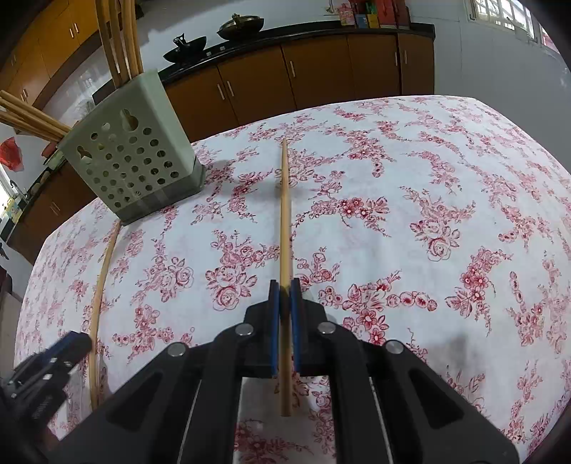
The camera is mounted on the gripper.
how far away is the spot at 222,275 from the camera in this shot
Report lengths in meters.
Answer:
0.15 m
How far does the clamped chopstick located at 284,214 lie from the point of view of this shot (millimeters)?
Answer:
166 mm
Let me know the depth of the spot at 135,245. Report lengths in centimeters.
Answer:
20 cm
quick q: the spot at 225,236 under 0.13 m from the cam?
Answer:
nope
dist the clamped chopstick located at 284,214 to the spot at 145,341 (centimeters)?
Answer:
15 cm
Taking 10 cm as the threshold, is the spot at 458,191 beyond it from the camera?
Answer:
yep
